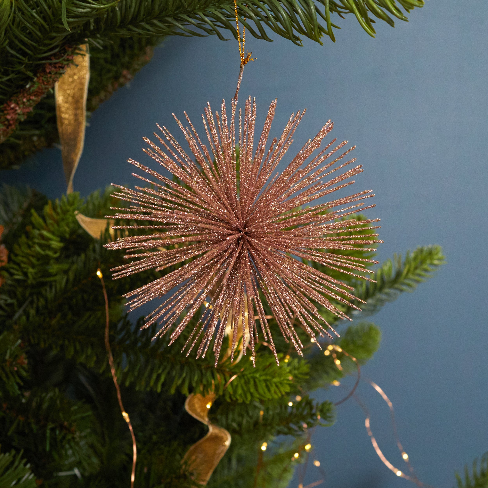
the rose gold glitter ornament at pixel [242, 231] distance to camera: 28.4 centimeters
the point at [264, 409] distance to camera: 40.4 centimeters
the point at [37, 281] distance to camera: 37.9 centimeters
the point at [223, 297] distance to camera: 28.7 centimeters
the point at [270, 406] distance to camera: 40.8 centimeters
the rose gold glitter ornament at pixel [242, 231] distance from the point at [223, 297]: 2.9 centimeters
